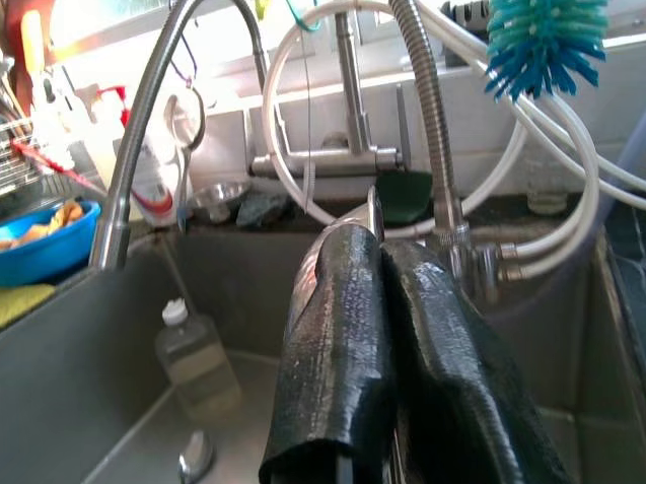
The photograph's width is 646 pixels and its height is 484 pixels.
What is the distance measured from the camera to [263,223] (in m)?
0.490

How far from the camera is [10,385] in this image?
418 mm

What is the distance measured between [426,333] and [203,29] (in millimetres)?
562

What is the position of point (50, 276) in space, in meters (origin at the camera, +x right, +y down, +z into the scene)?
(-0.334, 0.042, 0.486)

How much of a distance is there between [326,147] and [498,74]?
9.90 inches

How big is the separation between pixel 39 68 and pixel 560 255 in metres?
0.725

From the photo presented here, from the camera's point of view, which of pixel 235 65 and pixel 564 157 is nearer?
pixel 564 157

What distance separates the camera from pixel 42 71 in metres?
0.603

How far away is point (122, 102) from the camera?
522 millimetres

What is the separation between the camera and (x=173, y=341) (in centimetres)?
49.7

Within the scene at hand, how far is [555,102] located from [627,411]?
175 mm

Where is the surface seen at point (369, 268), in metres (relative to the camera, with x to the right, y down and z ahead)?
(0.008, 0.005, 0.073)

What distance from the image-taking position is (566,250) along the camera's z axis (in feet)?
0.843

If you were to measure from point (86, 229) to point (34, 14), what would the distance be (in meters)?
0.340

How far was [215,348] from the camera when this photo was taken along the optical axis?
1.707ft

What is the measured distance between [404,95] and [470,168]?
98 mm

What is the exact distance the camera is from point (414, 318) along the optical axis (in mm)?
65

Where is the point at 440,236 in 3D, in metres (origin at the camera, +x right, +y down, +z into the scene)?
(0.077, -0.003, 0.264)

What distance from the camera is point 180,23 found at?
0.984ft

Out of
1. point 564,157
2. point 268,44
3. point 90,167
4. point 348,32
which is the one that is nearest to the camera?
point 564,157

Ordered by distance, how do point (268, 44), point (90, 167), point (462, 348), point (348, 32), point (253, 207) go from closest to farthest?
point (462, 348) → point (348, 32) → point (268, 44) → point (253, 207) → point (90, 167)

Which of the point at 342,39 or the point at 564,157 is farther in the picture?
the point at 342,39

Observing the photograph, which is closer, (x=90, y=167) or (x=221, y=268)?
(x=221, y=268)
